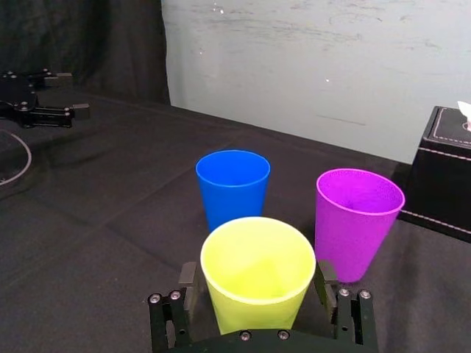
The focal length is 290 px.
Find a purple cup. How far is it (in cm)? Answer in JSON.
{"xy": [358, 202], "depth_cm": 25.5}
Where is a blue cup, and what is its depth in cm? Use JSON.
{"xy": [232, 176], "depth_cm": 28.8}
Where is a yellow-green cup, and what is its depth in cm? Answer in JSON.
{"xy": [259, 260], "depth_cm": 19.7}
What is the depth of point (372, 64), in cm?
62.1
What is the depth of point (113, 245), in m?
0.28
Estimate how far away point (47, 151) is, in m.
0.45
